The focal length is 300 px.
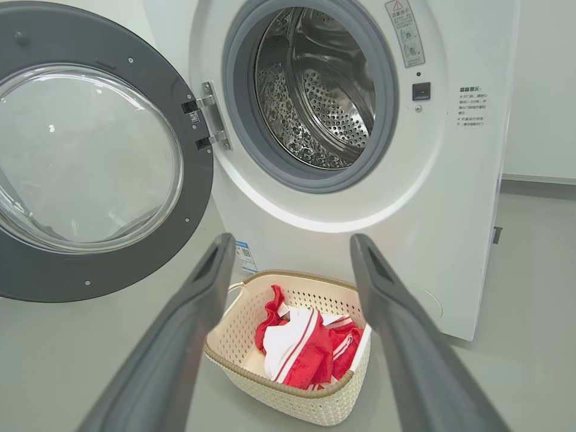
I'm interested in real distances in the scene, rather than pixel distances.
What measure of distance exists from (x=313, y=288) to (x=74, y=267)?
40.4 centimetres

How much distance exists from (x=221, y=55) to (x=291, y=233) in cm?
35.1

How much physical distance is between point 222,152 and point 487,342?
0.618 m

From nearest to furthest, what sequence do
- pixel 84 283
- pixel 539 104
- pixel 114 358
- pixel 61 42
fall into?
1. pixel 61 42
2. pixel 84 283
3. pixel 114 358
4. pixel 539 104

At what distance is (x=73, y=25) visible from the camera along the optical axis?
38.0 cm

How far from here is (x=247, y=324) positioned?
0.594 m

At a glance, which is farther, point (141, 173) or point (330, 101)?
point (330, 101)

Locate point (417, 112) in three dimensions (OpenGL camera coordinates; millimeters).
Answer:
(166, 133, -379)

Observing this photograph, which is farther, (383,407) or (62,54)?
(383,407)

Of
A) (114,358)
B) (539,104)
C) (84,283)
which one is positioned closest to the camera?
(84,283)

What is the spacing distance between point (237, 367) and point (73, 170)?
1.202 feet

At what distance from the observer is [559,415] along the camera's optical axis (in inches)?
16.03

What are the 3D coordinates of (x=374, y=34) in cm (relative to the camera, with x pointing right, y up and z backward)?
(10.5, 22.1, -35.6)

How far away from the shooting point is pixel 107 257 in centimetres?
46.6

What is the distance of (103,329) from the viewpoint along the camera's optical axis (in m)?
0.739

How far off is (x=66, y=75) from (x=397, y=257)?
0.559 m

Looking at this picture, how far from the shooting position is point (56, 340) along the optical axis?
73.3 cm

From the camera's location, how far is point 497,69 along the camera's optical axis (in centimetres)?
29.9

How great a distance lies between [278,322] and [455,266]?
0.339m

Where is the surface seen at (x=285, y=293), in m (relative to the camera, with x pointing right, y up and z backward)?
(-0.005, -0.161, -0.613)

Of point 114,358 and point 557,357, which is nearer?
point 557,357

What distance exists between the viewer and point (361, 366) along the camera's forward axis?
0.415 m

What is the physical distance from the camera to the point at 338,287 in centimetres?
53.9
